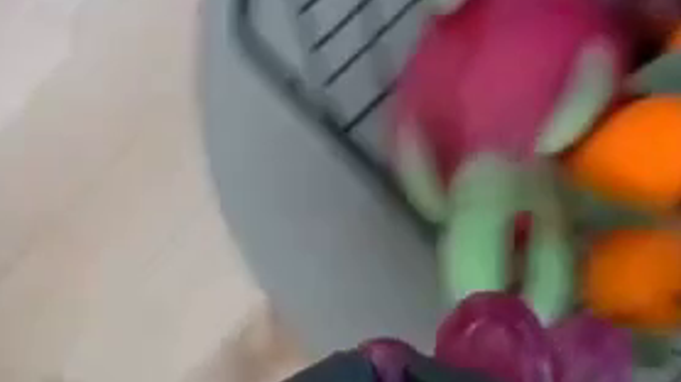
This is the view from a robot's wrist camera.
- What's the camera's distance to pixel <197, 241>? Give it in inches. Answer in a sentence.
- The camera sees pixel <197, 241> at a depth of 13.8 inches.
- How much is the distance from pixel <366, 177> to pixel <15, 243>? Give it in inches. Answer in a sentence.
- The segment joining pixel <366, 177> and pixel <15, 243> has a length of 6.3 inches.
- Pixel <665, 40> is less than 7 inches from camera, true? Return a boolean.
- False
- depth of pixel <253, 182>
Give it in inches. Answer in a sentence.
- Pixel <253, 182> sits 13.9 inches from the camera.
